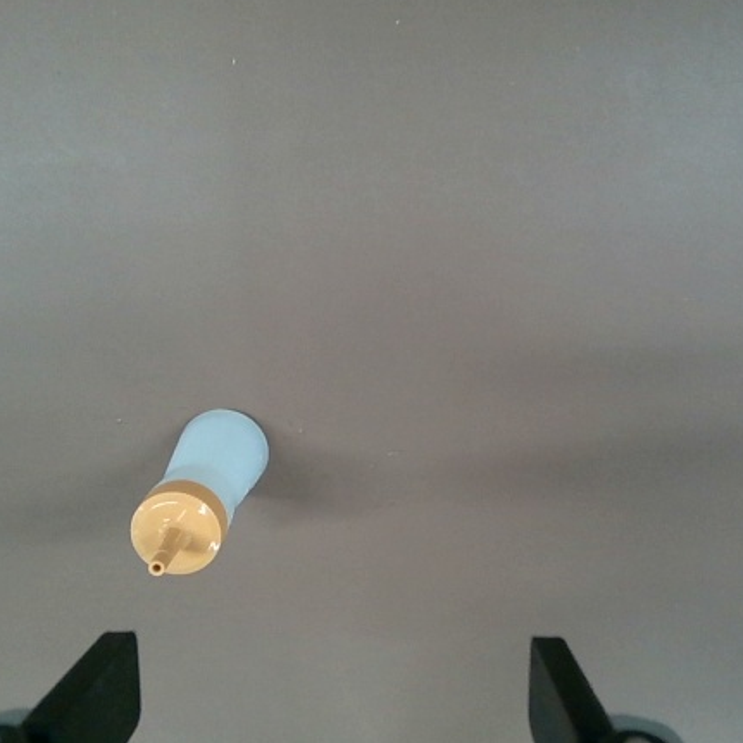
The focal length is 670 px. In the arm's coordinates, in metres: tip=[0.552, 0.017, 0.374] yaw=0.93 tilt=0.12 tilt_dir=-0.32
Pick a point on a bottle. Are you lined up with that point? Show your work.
Bottle: at (181, 521)
Where the gripper would land: (346, 377)
Gap right in the picture ≈ -0.094 m
Gap up in the picture ≈ -0.051 m
Picture right, in the arm's axes = (cos(yaw), sin(yaw)) = (cos(0.93), sin(0.93)) = (0.598, 0.802)
Picture up, in the arm's axes = (-sin(yaw), cos(yaw)) = (-0.802, 0.598)
Move = gap right · picture right + gap up · picture up = -0.094 · (0.598, 0.802) + (-0.051) · (-0.802, 0.598) = (-0.015, -0.106) m
Target = tip + move = (0.552, 0.017) + (-0.015, -0.106) = (0.537, -0.089) m
Distance to move = √((-0.015)² + (-0.106)²) = 0.107 m
Lined up (within 0.02 m)? 0.107 ≥ 0.02, so no
